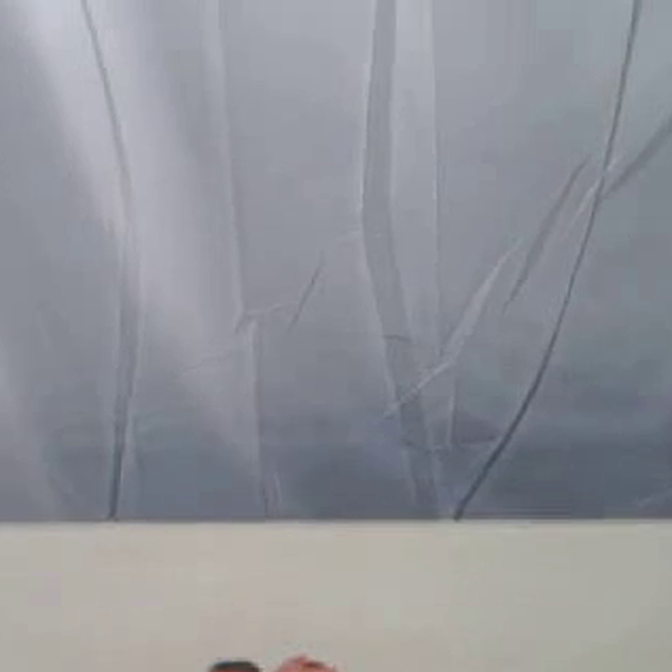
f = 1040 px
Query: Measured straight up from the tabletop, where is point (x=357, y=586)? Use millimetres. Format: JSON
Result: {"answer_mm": 0}
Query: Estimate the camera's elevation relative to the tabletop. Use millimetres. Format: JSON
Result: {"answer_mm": 306}
